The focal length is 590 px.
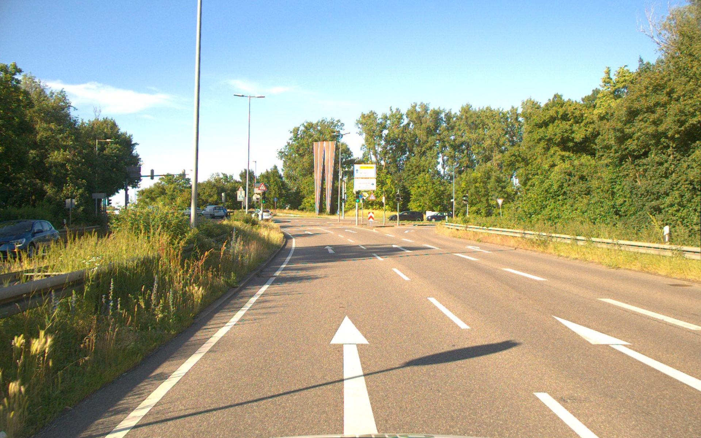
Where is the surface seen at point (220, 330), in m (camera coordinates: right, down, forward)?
(-1.77, 1.43, 7.68)

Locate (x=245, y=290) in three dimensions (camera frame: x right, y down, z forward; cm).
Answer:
(-221, 143, 1178)

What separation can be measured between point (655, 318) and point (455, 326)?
10.5 ft

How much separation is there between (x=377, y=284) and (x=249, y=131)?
114 feet

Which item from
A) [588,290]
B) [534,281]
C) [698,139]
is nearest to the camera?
[588,290]

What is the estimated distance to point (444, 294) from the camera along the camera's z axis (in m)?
11.1

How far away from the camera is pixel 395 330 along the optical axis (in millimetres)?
7739

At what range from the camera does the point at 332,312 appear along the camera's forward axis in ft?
29.9

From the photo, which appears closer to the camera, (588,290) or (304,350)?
(304,350)

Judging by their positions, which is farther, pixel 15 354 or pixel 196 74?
pixel 196 74

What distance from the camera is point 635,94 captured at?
22.1m

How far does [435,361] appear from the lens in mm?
6112

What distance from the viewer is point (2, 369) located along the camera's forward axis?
14.0 feet

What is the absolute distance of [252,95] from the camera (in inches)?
1799

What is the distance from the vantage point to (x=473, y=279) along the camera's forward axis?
44.1 ft

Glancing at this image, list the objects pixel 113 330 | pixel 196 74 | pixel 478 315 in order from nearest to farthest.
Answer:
1. pixel 113 330
2. pixel 478 315
3. pixel 196 74

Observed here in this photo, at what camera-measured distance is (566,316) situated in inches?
348

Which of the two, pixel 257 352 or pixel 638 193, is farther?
pixel 638 193

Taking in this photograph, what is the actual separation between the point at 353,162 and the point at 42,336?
2122 inches

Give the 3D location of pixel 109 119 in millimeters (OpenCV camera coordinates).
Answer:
(-31117, -11502, 74293)

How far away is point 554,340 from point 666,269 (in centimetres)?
996

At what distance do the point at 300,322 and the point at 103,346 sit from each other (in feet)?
9.64

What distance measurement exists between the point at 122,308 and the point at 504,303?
20.2ft
